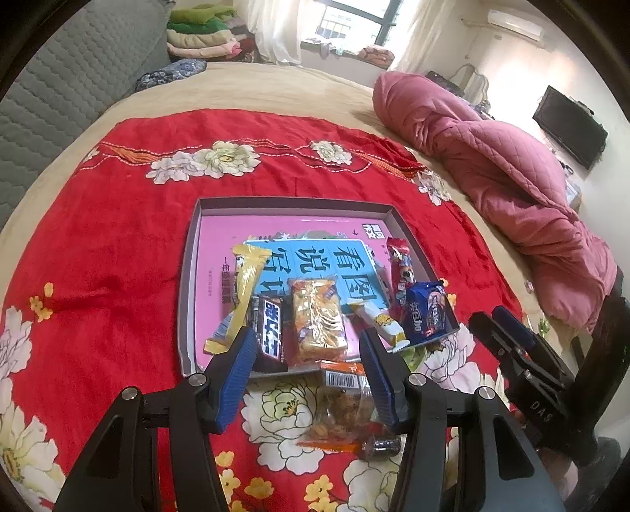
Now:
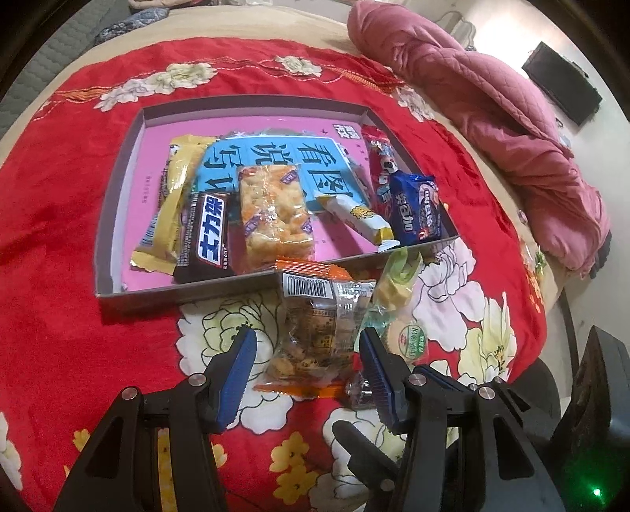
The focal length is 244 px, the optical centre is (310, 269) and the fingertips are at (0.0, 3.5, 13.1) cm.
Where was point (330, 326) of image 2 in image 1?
[355, 406]
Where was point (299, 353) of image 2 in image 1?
[333, 423]
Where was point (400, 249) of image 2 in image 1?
[409, 348]
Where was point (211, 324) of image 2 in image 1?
[268, 399]
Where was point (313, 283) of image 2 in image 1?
[346, 377]
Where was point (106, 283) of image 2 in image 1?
[188, 365]
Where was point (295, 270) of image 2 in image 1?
[334, 367]
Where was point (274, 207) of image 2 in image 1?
[319, 318]
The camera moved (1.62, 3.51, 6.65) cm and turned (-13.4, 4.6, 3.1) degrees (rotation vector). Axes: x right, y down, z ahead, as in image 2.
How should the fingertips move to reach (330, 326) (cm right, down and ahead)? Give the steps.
Match in image 1: (355, 406)
Lens distortion: too large to triangulate
Estimated depth: about 13.3 cm
Right of the camera = (x - centre x) * depth / focal length = (330 - 310) * 13.3 / 244 = 1.1 cm
Down from the camera = (y - centre y) * depth / focal length = (326 - 269) * 13.3 / 244 = 3.1 cm
Offset = (right, down, depth) - fingertips = (1.1, 3.1, 13.3) - (0.0, 3.5, 13.1) = (1.1, -0.4, 0.2) cm
Between the fingers? yes
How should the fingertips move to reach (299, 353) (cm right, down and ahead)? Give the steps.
Match in image 1: (333, 423)
Lens distortion: too large to triangulate
Estimated depth: about 13.4 cm
Right of the camera: about -0.6 cm
Down from the camera: about 4.8 cm
Offset = (right, down, depth) - fingertips = (-0.6, 4.8, 13.4) - (0.0, 3.5, 13.1) = (-0.6, 1.3, 0.3) cm
Between the fingers? maybe
